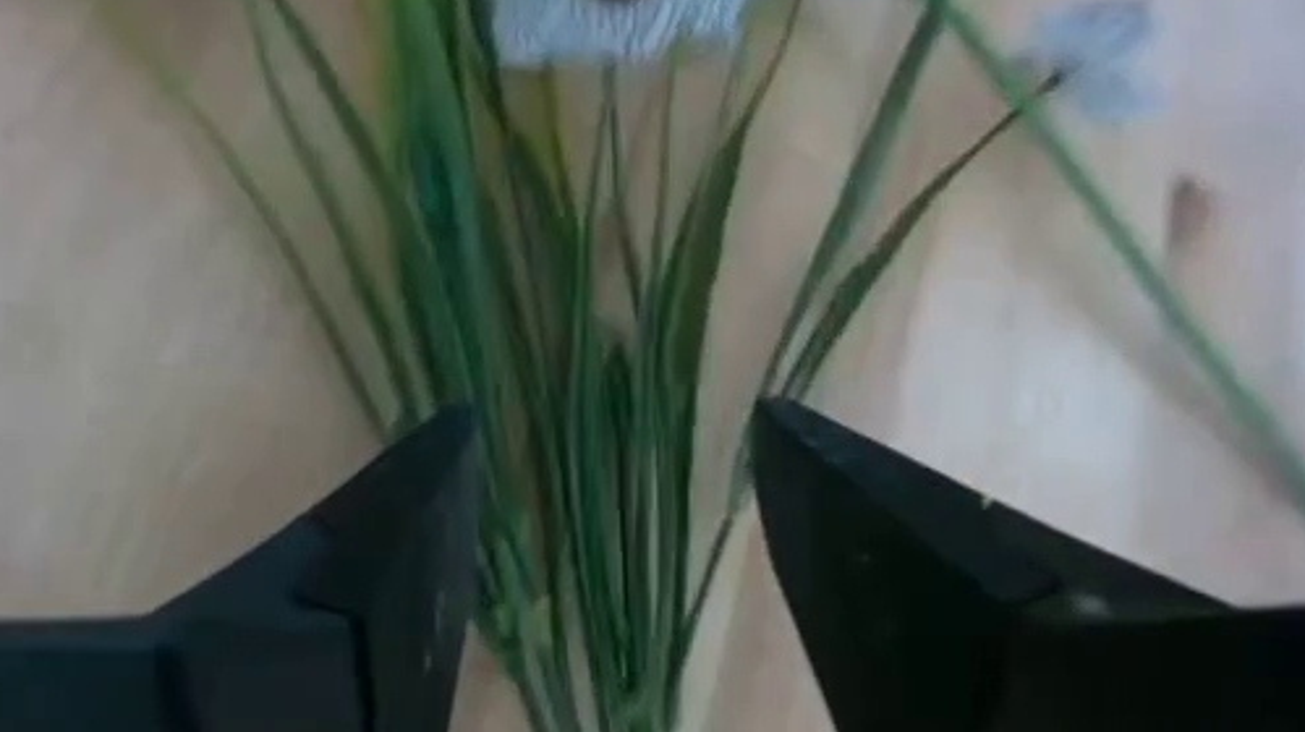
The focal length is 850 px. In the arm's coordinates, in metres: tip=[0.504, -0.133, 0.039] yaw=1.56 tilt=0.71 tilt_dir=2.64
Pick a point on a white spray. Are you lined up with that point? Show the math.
White spray: at (579, 322)
Where the gripper would land if lowered vertically: (498, 447)
Offset right in the image: about 0.016 m
Offset up in the image: about 0.023 m
Image right, in the arm's axes = (cos(yaw), sin(yaw)) = (cos(1.56), sin(1.56)) = (0.011, 1.000)
Image up, in the arm's axes = (-sin(yaw), cos(yaw)) = (-1.000, 0.011)
Move = offset right * image right + offset up * image up = 0.016 * (0.011, 1.000) + 0.023 * (-1.000, 0.011) = (-0.023, 0.016) m
Goal = tip + move = (0.504, -0.133) + (-0.023, 0.016) = (0.481, -0.117) m
Distance to move = sqrt((-0.023)^2 + 0.016^2) = 0.028 m
Lined up (within 0.02 m)? 0.028 >= 0.02, so no
